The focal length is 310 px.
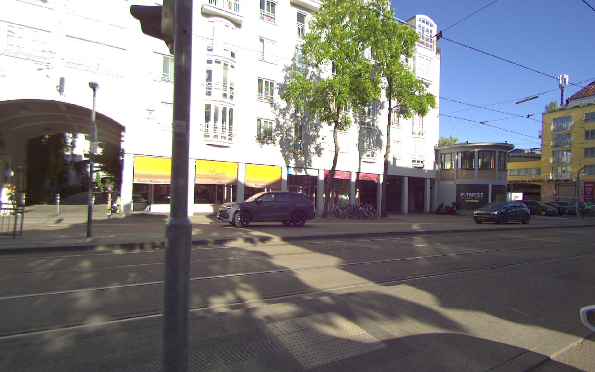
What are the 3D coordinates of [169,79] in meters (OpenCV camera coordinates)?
(-0.79, -0.63, 1.84)

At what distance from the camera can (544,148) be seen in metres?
54.3

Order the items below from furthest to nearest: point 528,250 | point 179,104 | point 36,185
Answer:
point 36,185 → point 528,250 → point 179,104

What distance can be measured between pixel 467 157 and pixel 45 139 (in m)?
36.7

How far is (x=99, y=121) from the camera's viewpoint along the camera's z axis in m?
20.0

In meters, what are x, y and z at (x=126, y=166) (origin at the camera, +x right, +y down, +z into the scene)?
(-9.77, -1.20, 17.20)

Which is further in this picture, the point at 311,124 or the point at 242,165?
the point at 311,124

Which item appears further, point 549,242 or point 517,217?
point 517,217

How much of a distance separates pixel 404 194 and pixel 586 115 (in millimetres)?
43704

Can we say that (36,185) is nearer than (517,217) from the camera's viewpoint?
No

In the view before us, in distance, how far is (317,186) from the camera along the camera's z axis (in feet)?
78.6

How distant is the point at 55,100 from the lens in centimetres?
1636

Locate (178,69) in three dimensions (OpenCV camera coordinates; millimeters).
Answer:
(-718, -677, 1813)

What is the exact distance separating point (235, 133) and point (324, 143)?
737 centimetres

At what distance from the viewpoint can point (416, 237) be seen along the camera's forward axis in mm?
11577

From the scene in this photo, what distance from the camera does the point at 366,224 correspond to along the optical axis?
15191 mm

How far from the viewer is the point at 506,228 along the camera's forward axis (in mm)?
16424

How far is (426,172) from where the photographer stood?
101 ft

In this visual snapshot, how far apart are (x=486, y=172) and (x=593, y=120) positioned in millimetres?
36861

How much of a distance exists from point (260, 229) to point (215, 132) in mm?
9996

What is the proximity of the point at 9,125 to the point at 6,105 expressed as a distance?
2864 mm

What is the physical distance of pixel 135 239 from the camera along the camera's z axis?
8.46 meters

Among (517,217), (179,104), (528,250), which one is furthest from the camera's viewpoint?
(517,217)
